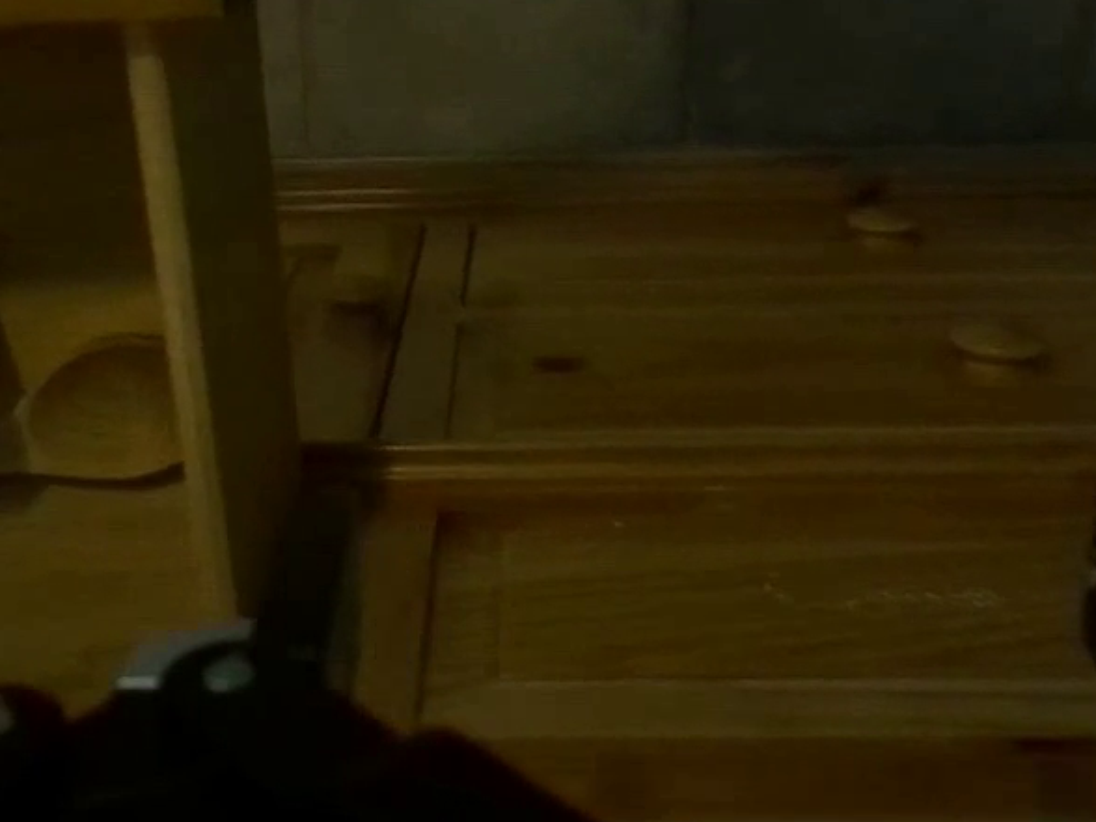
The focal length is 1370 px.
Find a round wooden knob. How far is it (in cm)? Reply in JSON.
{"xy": [1000, 343], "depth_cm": 68.5}
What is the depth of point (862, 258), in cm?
85.0
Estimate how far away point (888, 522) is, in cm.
53.1
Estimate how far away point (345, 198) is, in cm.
102.7
